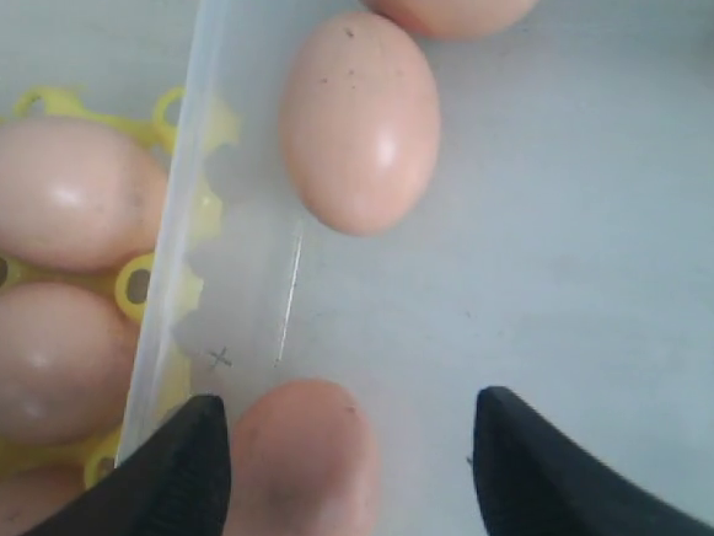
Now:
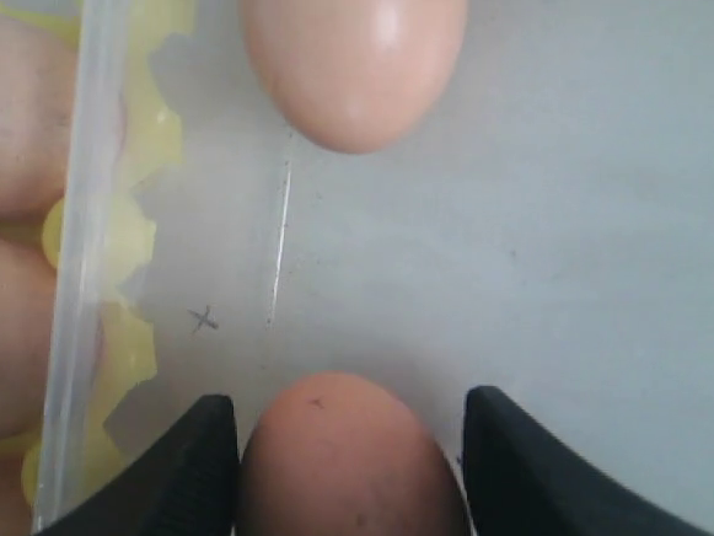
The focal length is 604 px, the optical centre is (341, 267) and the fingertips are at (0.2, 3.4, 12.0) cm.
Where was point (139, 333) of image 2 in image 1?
[181, 365]
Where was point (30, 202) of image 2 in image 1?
[108, 261]
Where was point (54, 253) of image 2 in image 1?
[124, 299]
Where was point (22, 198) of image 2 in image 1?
[103, 258]
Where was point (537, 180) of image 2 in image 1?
[490, 264]
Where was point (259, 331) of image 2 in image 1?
[269, 369]
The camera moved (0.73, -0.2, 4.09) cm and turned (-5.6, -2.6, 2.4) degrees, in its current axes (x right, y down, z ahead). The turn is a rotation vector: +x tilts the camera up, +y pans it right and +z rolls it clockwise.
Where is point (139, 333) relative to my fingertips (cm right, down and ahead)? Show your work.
In image 1: (181, 365)
Lens distortion: small
Corrected for the turn = (181, 365) rotated by (5.6, 2.6, -2.4) degrees = (215, 310)
Disparity in x = 215 − 139 = 76 px
Pixels from centre = 215 − 341 = -126 px
Depth = (focal length × move right − pixels from centre × move ahead) / disparity = (604 × 0.73 − (-126) × 4.09) / 76 = (440.92 − (-515.34)) / 76 = 956.26 / 76 = 12.6 cm
Right of the camera = (x − centre x) × depth / focal length = (139 − 341) × 12.6 / 604 = -4.2 cm
Down from the camera = (y − centre y) × depth / focal length = (333 − 267) × 12.6 / 604 = 1.4 cm
Offset = (right, down, depth) − fingertips = (-4.2, 1.4, 12.6) − (0.2, 3.4, 12.0) = (-4.4, -2.0, 0.6) cm
Between the fingers? maybe
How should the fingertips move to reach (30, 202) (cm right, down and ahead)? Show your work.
In image 1: (108, 261)
Lens distortion: small
Corrected for the turn = (108, 261) rotated by (5.6, 2.6, -2.4) degrees = (137, 211)
Disparity in x = 137 − 30 = 107 px
Pixels from centre = 137 − 341 = -204 px
Depth = (focal length × move right − pixels from centre × move ahead) / disparity = (604 × 0.73 − (-204) × 4.09) / 107 = (440.92 − (-834.36)) / 107 = 1275.28 / 107 = 11.9 cm
Right of the camera = (x − centre x) × depth / focal length = (30 − 341) × 11.9 / 604 = -6.1 cm
Down from the camera = (y − centre y) × depth / focal length = (202 − 267) × 11.9 / 604 = -1.3 cm
Offset = (right, down, depth) − fingertips = (-6.1, -1.3, 11.9) − (0.2, 3.4, 12.0) = (-6.3, -4.7, -0.1) cm
Between the fingers? no
